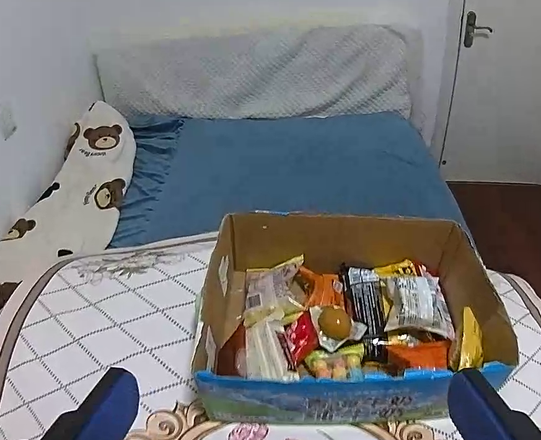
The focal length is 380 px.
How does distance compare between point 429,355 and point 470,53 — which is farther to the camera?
point 470,53

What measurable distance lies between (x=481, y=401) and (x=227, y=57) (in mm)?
1728

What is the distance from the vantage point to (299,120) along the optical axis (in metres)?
1.678

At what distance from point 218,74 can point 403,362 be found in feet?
5.080

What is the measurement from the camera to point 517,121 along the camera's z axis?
1760mm

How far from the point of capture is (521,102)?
1684 millimetres

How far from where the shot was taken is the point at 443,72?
1.646 meters

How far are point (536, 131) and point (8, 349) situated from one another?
244.4 cm

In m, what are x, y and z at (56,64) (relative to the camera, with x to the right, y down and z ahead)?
(-0.881, -0.659, 1.301)

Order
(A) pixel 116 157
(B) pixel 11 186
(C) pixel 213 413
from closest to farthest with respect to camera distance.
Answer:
(C) pixel 213 413 → (B) pixel 11 186 → (A) pixel 116 157

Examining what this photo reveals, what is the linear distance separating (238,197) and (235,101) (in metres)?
0.640

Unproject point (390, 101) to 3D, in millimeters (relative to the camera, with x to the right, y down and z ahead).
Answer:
(554, -568, 1678)

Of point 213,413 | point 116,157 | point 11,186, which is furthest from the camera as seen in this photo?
point 116,157

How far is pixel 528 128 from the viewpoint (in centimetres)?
177.6

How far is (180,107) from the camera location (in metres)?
1.717

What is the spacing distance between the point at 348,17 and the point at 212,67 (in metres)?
0.650

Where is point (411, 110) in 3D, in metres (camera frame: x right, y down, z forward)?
(0.706, -0.567, 1.791)

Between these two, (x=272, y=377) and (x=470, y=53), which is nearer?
(x=272, y=377)

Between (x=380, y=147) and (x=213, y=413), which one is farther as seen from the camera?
(x=380, y=147)

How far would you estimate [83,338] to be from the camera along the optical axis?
0.435 meters

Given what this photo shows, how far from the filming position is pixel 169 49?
1581 mm

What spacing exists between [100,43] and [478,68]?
1.845 meters

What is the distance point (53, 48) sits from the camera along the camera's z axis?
1261mm
